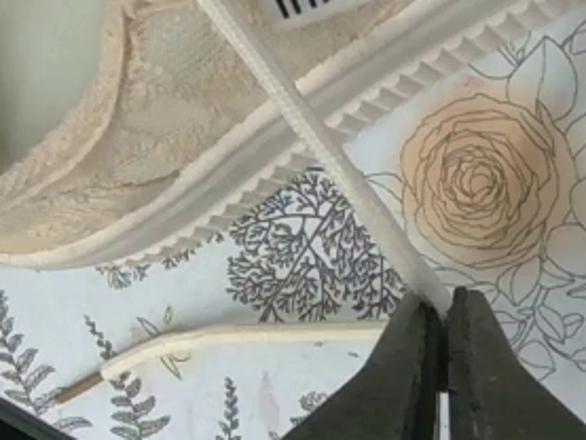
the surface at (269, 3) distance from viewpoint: 5.7in.
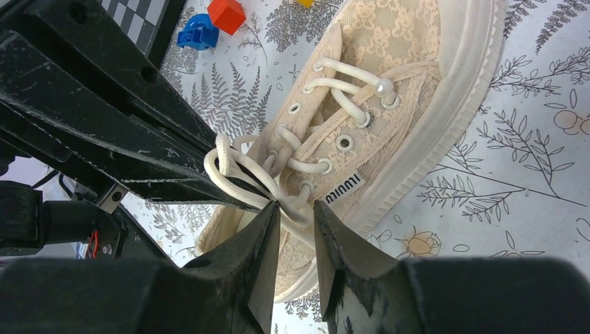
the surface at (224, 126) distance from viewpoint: 12.2in.
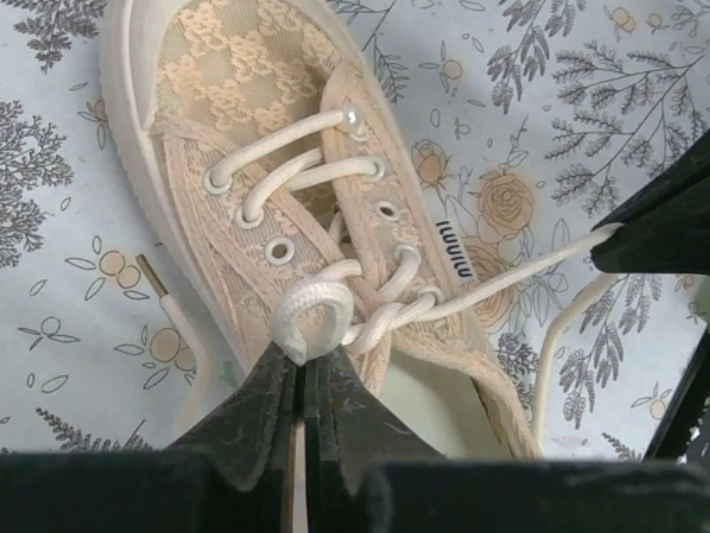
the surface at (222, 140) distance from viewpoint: 7.3in.
